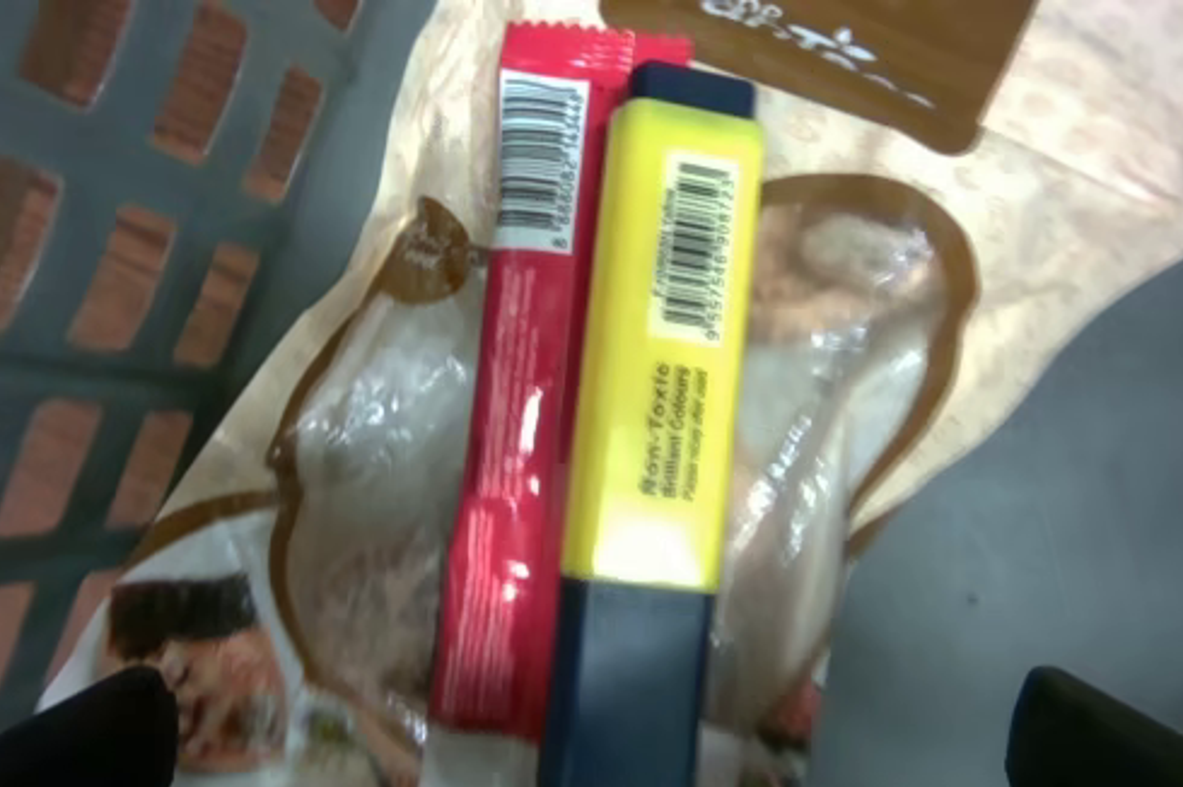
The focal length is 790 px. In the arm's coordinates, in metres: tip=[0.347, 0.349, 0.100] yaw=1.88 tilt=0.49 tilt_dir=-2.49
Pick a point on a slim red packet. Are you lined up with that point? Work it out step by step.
Slim red packet: at (520, 411)
Going straight down, the gripper lands at: (600, 666)
Offset right in the picture ≈ -0.016 m
Offset up in the picture ≈ 0.039 m
Picture right, in the arm's axes = (cos(yaw), sin(yaw)) = (cos(1.88), sin(1.88)) = (-0.304, 0.953)
Picture up, in the arm's axes = (-sin(yaw), cos(yaw)) = (-0.953, -0.304)
Move = offset right × picture right + offset up × picture up = -0.016 × (-0.304, 0.953) + 0.039 × (-0.953, -0.304) = (-0.032, -0.027) m
Goal = tip + move = (0.347, 0.349) + (-0.032, -0.027) = (0.315, 0.322) m
Distance to move = √((-0.032)² + (-0.027)²) = 0.042 m
Lined up (within 0.02 m)? 0.042 ≥ 0.02, so no
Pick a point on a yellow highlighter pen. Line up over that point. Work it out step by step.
Yellow highlighter pen: at (665, 363)
Going straight down, the gripper lands at: (600, 666)
Offset right in the picture ≈ 0.009 m
Offset up in the picture ≈ 0.045 m
Picture right, in the arm's axes = (cos(yaw), sin(yaw)) = (cos(1.88), sin(1.88)) = (-0.304, 0.953)
Picture up, in the arm's axes = (-sin(yaw), cos(yaw)) = (-0.953, -0.304)
Move = offset right × picture right + offset up × picture up = 0.009 × (-0.304, 0.953) + 0.045 × (-0.953, -0.304) = (-0.046, -0.005) m
Goal = tip + move = (0.347, 0.349) + (-0.046, -0.005) = (0.301, 0.344) m
Distance to move = √((-0.046)² + (-0.005)²) = 0.046 m
Lined up before the move (within 0.02 m)? 0.046 ≥ 0.02, so no
